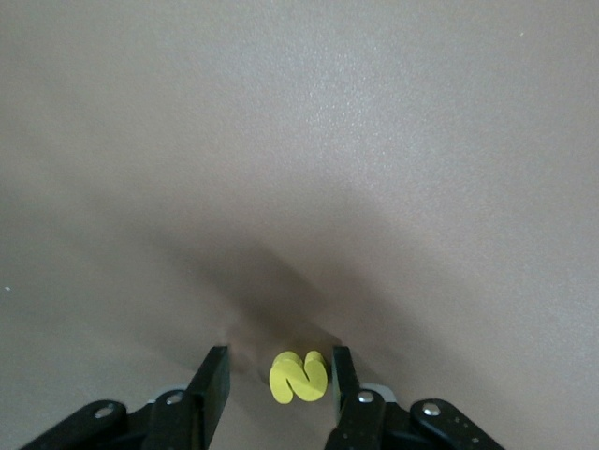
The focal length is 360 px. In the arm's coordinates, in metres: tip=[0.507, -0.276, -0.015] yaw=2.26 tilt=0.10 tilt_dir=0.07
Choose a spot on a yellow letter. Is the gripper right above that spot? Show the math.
Yellow letter: pixel (290, 379)
Going straight down, the gripper lands at: (279, 366)
Gap right in the image ≈ 0.006 m
Gap up in the image ≈ 0.001 m
Image right, in the arm's axes = (cos(yaw), sin(yaw)) = (cos(2.26), sin(2.26)) = (-0.636, 0.772)
Image up, in the arm's axes = (-sin(yaw), cos(yaw)) = (-0.772, -0.636)
Move = gap right × image right + gap up × image up = 0.006 × (-0.636, 0.772) + 0.001 × (-0.772, -0.636) = (-0.005, 0.004) m
Goal = tip + move = (0.507, -0.276) + (-0.005, 0.004) = (0.502, -0.272) m
Length of the move = √((-0.005)² + 0.004²) = 0.006 m
Lined up (within 0.02 m)? 0.006 < 0.02, so yes
